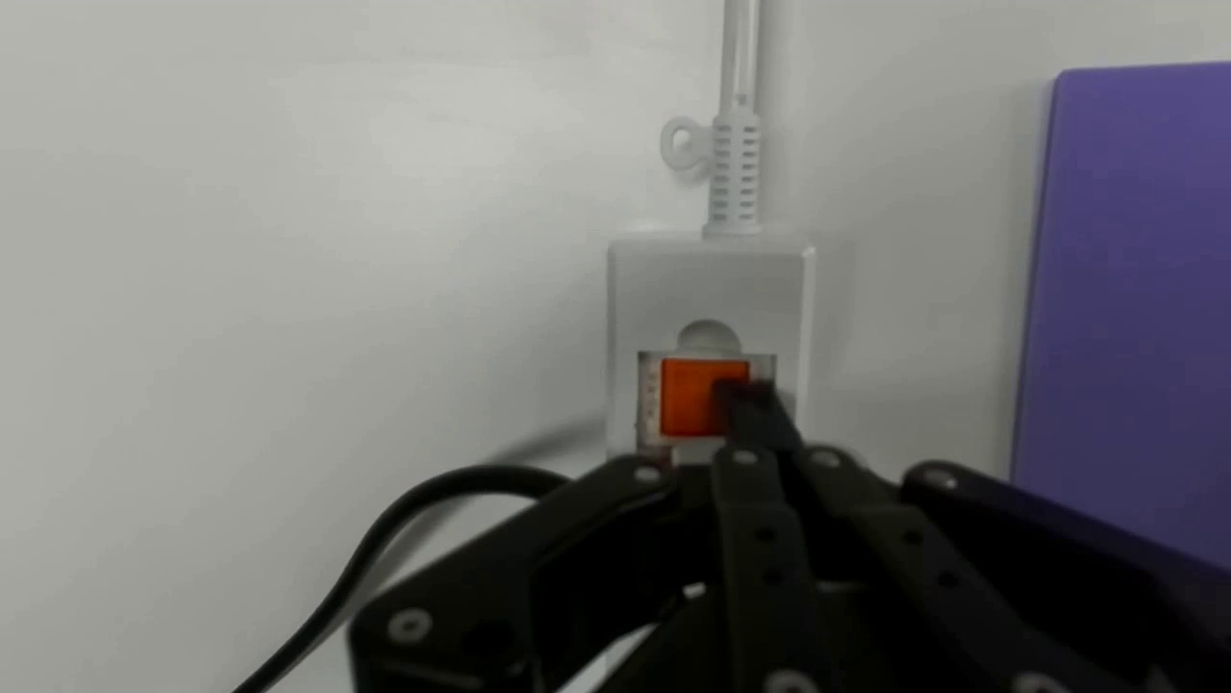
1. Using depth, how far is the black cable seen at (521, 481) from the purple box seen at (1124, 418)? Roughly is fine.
17cm.
